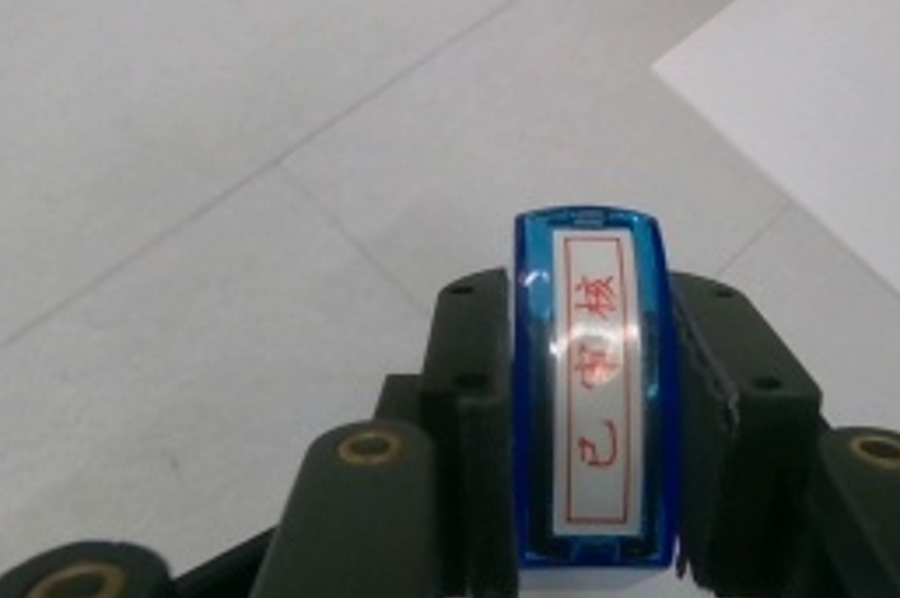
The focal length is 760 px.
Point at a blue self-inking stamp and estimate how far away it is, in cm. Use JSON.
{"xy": [597, 428], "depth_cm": 9.4}
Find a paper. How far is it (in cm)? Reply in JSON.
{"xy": [894, 99], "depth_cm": 21.3}
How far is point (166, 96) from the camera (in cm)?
17.8
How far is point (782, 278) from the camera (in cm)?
18.9
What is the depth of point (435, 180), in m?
0.182
